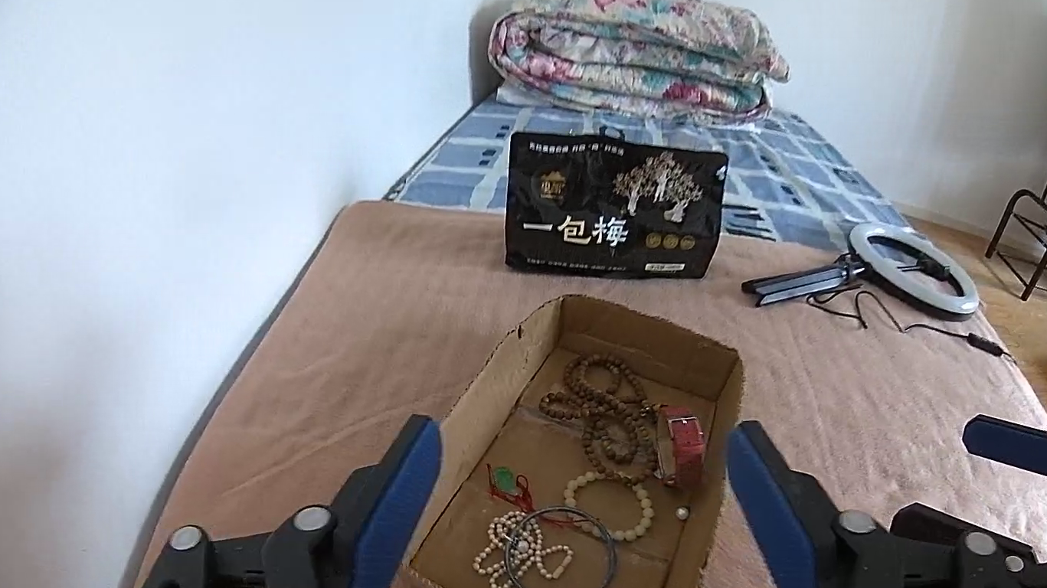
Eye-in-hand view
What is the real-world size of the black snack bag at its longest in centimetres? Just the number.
23
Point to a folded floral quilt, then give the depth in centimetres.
[631, 47], 101 centimeters
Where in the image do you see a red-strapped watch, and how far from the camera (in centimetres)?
[681, 445], 29 centimeters
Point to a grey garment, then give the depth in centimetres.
Grey garment not found
